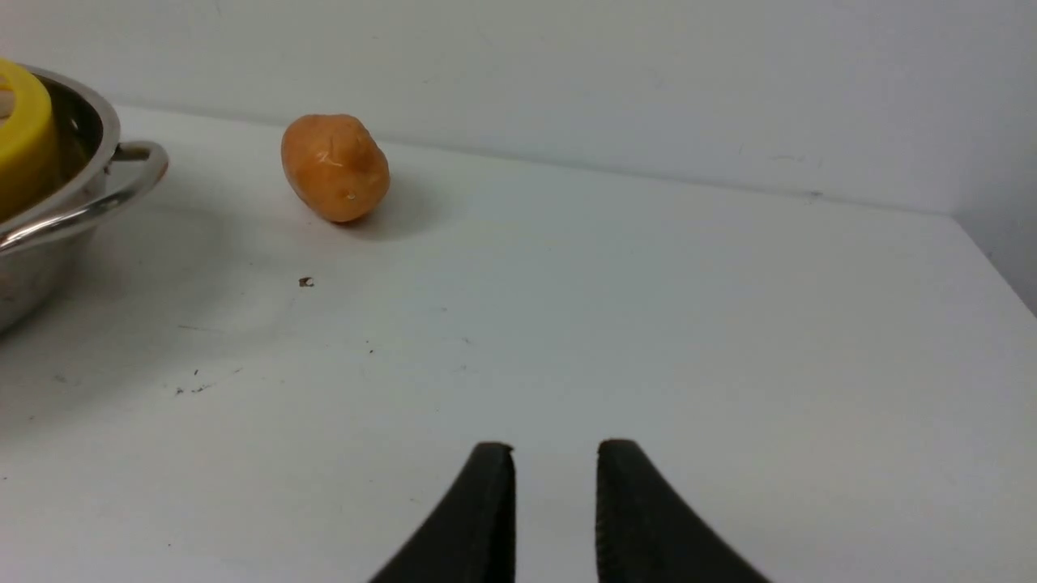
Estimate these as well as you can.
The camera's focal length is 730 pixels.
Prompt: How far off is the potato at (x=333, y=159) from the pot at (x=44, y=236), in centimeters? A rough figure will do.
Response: 17

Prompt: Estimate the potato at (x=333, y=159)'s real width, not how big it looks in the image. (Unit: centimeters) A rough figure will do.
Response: 6

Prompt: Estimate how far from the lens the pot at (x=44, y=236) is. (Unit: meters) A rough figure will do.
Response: 0.30

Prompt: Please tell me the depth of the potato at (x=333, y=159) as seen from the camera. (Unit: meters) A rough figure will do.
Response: 0.44

